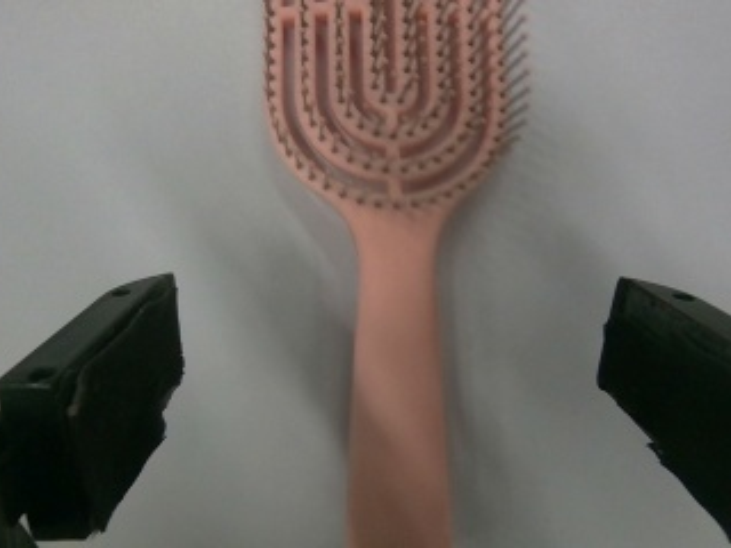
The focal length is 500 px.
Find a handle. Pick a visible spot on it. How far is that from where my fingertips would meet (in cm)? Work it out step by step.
Where the fingertips would meet: pixel (378, 302), depth ≈ 11.2 cm
Handle: pixel (398, 487), depth ≈ 12.7 cm
Forward = object depth - fingertip depth = 12.7 - 11.2 = 1.5 cm
Right of the fingertips ≈ 0.6 cm
Down from the fingertips ≈ 4.8 cm
Total distance = sqrt(forward^2 + right^2 + down^2) = sqrt(1.5^2 + 0.6^2 + 4.8^2) = 5.1 cm
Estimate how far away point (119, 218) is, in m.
0.147
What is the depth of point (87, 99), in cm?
14.6
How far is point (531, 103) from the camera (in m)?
0.151
